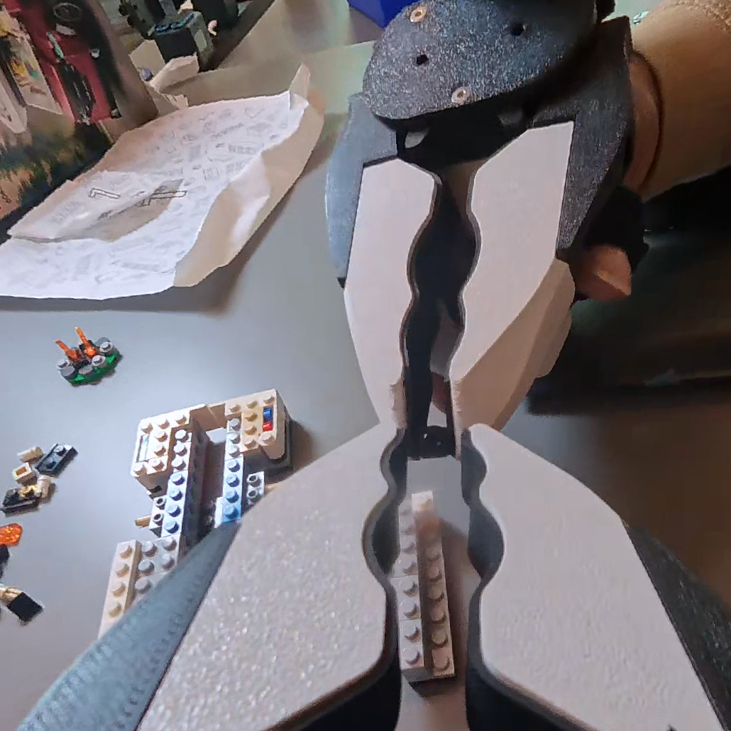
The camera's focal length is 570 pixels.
Estimate depth: the spot at pixel column 610, row 133.
=> 15.2 cm
Depth estimate for the spot at pixel column 410, row 367, please.
=> 15.6 cm
Please report the distance between the lens and the spot at pixel column 389, row 297.
=> 16.7 cm
Estimate the camera's range to the spot at pixel column 726, row 624.
=> 6.7 cm
